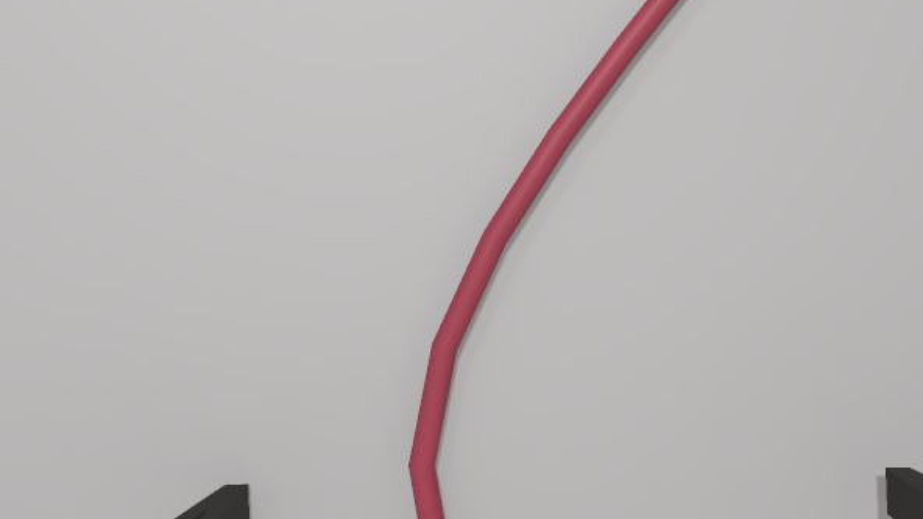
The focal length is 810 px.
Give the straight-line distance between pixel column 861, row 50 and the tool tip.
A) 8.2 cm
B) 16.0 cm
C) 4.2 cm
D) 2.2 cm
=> A
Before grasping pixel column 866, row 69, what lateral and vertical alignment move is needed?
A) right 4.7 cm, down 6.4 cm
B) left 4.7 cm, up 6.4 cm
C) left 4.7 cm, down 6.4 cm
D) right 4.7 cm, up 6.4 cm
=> D
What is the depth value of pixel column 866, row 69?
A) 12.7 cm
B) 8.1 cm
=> A
